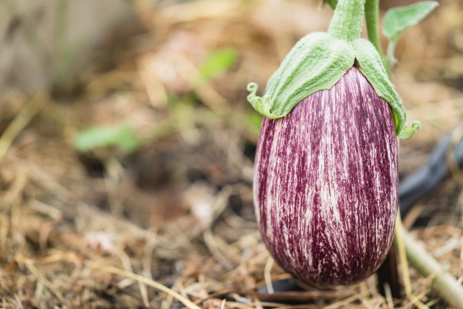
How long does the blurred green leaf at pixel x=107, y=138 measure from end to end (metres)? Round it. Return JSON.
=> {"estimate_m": 0.06}
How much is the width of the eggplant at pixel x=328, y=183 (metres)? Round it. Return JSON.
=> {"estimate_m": 0.08}
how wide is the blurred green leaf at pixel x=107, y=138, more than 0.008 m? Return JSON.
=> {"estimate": true}
